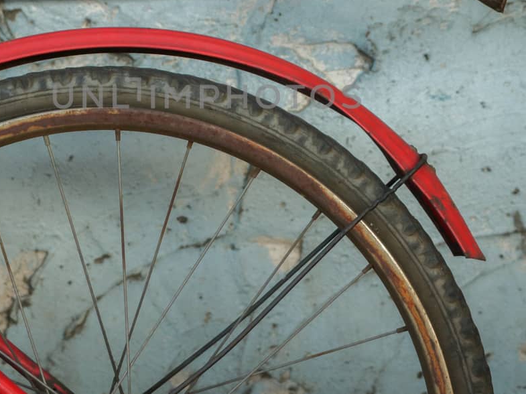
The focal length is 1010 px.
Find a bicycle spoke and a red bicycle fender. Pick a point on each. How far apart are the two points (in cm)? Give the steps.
Bicycle spoke: pixel (302, 360), depth ≈ 85.2 cm
Red bicycle fender: pixel (148, 44), depth ≈ 83.9 cm
Difference across the image ≈ 29.5 cm
Depth difference = 85.2 - 83.9 = 1.3 cm
Total distance = sqrt(difference across the image^2 + depth difference^2) = sqrt(29.5^2 + 1.3^2) = 29.5 cm
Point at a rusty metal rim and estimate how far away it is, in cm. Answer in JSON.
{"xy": [79, 124], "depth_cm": 82.6}
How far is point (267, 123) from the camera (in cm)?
81.7
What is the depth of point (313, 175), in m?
0.816
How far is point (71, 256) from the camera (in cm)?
115.2
